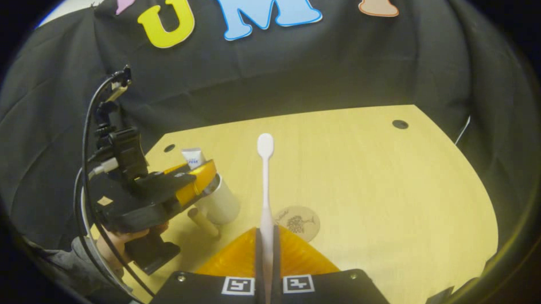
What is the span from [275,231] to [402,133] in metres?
0.466

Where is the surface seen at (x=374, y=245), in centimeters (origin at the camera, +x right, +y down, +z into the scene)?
(15.4, 15.5, 20.6)

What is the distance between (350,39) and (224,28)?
1.533 ft

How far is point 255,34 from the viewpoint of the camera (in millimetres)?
543

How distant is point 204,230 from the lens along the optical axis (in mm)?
246

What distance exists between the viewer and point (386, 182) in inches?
11.65

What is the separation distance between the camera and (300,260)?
0.092m

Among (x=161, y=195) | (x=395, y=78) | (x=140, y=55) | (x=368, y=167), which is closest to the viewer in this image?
(x=161, y=195)

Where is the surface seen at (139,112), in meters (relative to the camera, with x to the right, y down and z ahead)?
(-0.787, -0.272, 0.878)

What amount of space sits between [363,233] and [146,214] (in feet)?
0.927

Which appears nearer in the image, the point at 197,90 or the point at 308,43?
the point at 308,43

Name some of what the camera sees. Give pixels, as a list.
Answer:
- toothbrush (265, 193)

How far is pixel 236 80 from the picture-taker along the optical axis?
2.261ft

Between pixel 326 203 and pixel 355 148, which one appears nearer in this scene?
pixel 326 203

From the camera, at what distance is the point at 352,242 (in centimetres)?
22.3

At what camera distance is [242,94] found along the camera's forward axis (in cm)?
72.6

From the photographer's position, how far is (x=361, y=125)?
484 millimetres

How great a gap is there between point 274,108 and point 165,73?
565 mm
